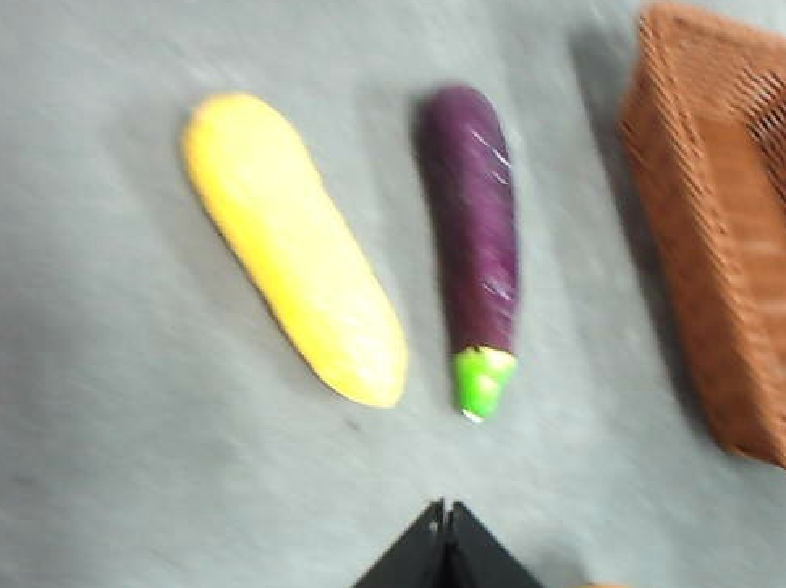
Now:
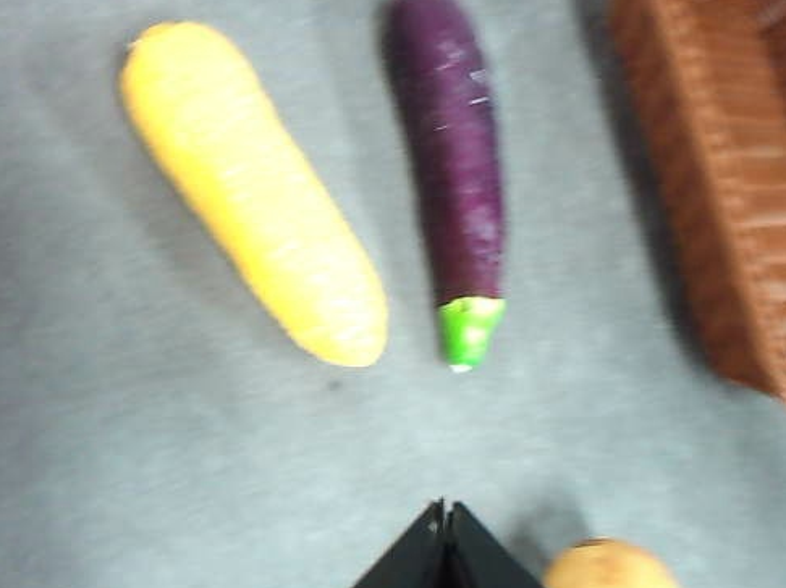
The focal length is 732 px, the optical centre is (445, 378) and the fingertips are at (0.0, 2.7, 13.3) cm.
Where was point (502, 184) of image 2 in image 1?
[518, 256]
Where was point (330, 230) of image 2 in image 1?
[361, 279]
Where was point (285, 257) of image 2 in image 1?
[318, 299]
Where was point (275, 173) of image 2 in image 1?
[316, 225]
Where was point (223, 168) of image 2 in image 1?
[268, 221]
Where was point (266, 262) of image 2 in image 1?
[300, 302]
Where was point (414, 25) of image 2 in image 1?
[446, 117]
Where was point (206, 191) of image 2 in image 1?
[251, 239]
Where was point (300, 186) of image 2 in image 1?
[336, 238]
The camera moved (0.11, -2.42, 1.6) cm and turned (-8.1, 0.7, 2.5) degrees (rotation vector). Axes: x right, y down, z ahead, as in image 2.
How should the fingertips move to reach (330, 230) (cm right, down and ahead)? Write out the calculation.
Match in image 1: (361, 279)
Lens distortion: small
With the camera's turn undone = (361, 279) rotated by (8.1, -0.7, -2.5) degrees = (343, 175)
Shift in y = 175 − 230 = -55 px
Pixels from centre = 175 − 378 = -203 px
Depth = (focal length × move down − pixels from centre × move ahead) ÷ shift = (732 × (-2.42) − (-203) × 1.6) ÷ (-55) = (-1771.44 − (-324.8)) ÷ (-55) = -1446.64 ÷ (-55) = 26.3 cm
Right of the camera = (x − centre x) × depth ÷ focal length = (330 − 445) × 26.3 ÷ 732 = -4.1 cm
Down from the camera = (y − centre y) × depth ÷ focal length = (230 − 378) × 26.3 ÷ 732 = -5.3 cm
Offset = (right, down, depth) − fingertips = (-4.1, -5.3, 26.3) − (0.0, 2.7, 13.3) = (-4.1, -8.0, 13.0) cm
Is that point where the fingertips would close? no
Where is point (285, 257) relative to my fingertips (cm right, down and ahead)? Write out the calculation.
Match in image 1: (318, 299)
Lens distortion: small
With the camera's turn undone = (318, 299) rotated by (8.1, -0.7, -2.5) degrees = (300, 198)
Shift in y = 198 − 257 = -59 px
Pixels from centre = 198 − 378 = -180 px
Depth = (focal length × move down − pixels from centre × move ahead) ÷ shift = (732 × (-2.42) − (-180) × 1.6) ÷ (-59) = (-1771.44 − (-288)) ÷ (-59) = -1483.44 ÷ (-59) = 25.1 cm
Right of the camera = (x − centre x) × depth ÷ focal length = (285 − 445) × 25.1 ÷ 732 = -5.5 cm
Down from the camera = (y − centre y) × depth ÷ focal length = (257 − 378) × 25.1 ÷ 732 = -4.1 cm
Offset = (right, down, depth) − fingertips = (-5.5, -4.1, 25.1) − (0.0, 2.7, 13.3) = (-5.5, -6.8, 11.8) cm
Is that point where the fingertips would close? no
